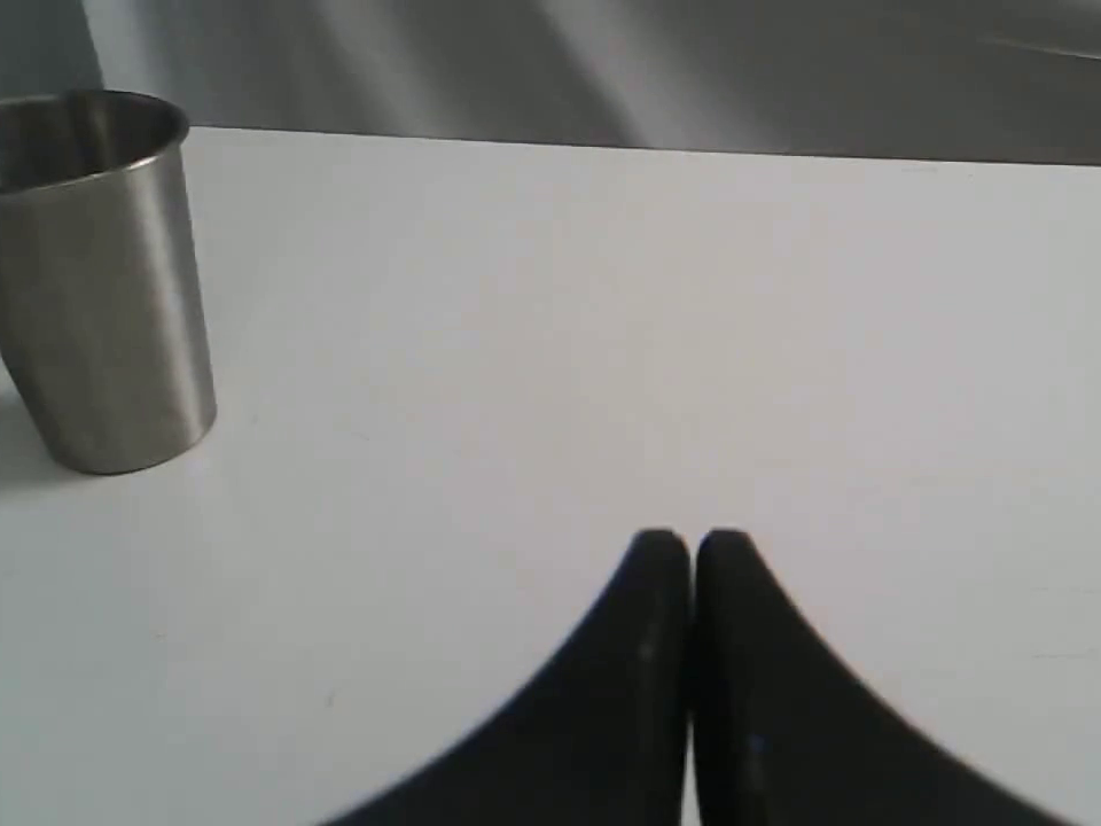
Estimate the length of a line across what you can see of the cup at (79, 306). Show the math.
Physical span ≈ 14.1 cm
Opposite edges: (59, 94), (96, 474)
Span in the image = √((96 - 59)² + (474 - 94)²) = 382 px
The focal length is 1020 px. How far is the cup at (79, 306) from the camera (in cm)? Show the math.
Depth = focal length × physical span / span in the image = 1020 × 14.1 / 382 = 37.6 cm
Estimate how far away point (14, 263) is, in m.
0.33
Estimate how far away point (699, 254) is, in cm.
57.6
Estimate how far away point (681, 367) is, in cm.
47.6
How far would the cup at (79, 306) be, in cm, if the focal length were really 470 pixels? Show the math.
Depth = focal length × physical span / span in the image = 470 × 14.1 / 382 = 17.3 cm
